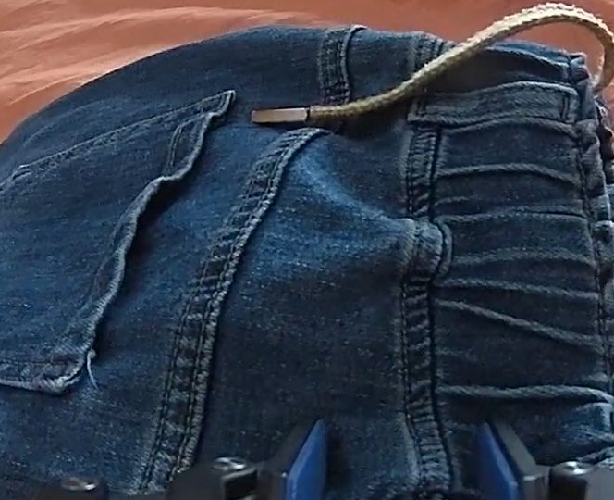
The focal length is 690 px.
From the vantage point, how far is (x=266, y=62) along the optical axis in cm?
27.1

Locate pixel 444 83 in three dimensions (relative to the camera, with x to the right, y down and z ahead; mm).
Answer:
(45, -55, 222)

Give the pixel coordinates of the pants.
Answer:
(194,299)

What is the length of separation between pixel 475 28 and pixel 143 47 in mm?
228

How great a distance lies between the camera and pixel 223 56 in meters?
0.286

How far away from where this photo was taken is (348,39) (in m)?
0.255

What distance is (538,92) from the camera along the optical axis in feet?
0.673

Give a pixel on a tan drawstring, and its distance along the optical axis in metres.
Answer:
(437, 67), 0.221 metres

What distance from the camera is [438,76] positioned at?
0.222 meters

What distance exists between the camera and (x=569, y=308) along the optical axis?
0.528 ft

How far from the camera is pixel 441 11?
356 millimetres

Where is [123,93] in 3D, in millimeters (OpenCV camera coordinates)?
(-86, -71, 308)

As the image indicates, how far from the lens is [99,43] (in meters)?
0.481
